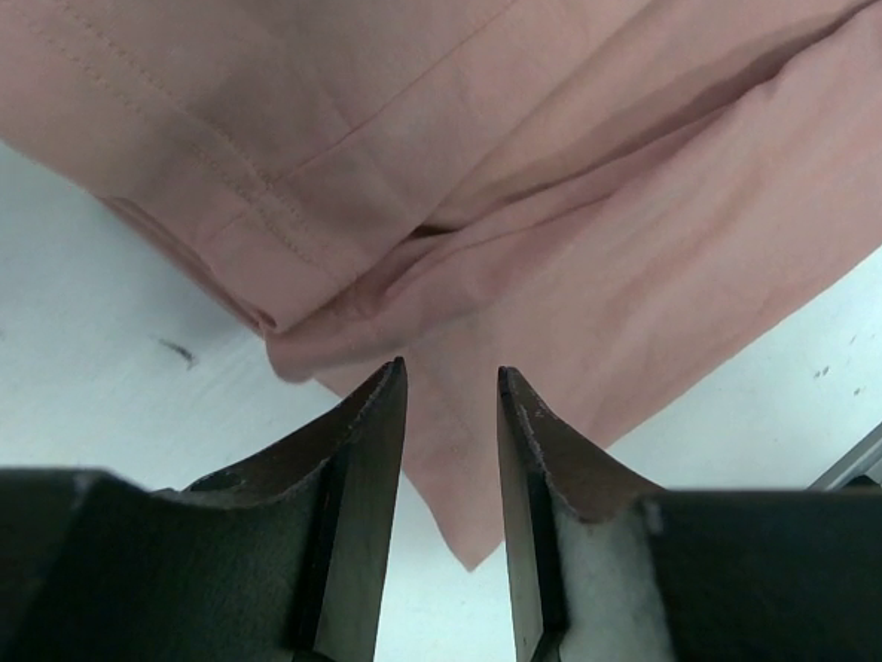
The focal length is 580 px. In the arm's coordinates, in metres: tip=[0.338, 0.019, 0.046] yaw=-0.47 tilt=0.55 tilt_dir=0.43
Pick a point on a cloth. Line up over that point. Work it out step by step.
Cloth: pixel (576, 167)
Spot straight below the gripper: (423, 333)
Error right in the picture ≈ 0.050 m
Error up in the picture ≈ 0.043 m
Picture right, in the arm's axes = (cos(yaw), sin(yaw)) = (cos(-0.47), sin(-0.47)) = (0.892, -0.453)
Picture up, in the arm's axes = (-sin(yaw), cos(yaw)) = (0.453, 0.892)
Move = error right · picture right + error up · picture up = 0.050 · (0.892, -0.453) + 0.043 · (0.453, 0.892) = (0.064, 0.016) m
Target = tip + move = (0.338, 0.019) + (0.064, 0.016) = (0.402, 0.035) m
Length of the move = √(0.064² + 0.016²) = 0.066 m
Lined up already (within 0.02 m)? 0.066 ≥ 0.02, so no
